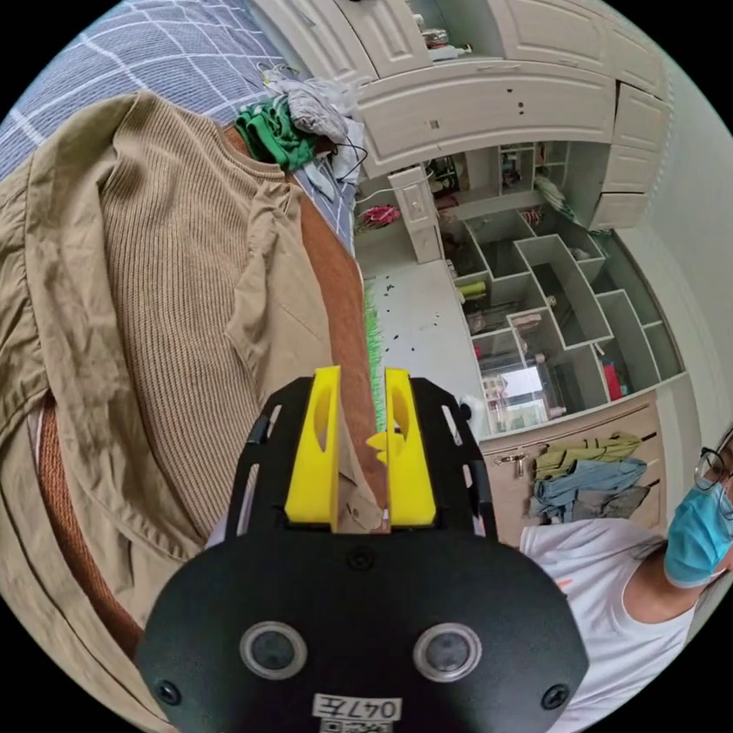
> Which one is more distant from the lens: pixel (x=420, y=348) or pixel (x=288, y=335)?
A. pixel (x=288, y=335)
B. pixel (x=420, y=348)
B.
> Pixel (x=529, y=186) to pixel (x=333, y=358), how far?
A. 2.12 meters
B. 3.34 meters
B.
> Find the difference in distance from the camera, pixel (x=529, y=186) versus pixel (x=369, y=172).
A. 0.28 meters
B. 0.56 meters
B.
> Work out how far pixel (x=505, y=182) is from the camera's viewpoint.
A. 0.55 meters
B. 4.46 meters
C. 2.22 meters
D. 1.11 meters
C.
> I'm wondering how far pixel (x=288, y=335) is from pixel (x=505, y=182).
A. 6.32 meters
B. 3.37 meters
B.
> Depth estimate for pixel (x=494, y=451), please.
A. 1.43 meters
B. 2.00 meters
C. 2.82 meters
B.
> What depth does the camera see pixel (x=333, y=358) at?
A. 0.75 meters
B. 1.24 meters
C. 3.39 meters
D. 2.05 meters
A.
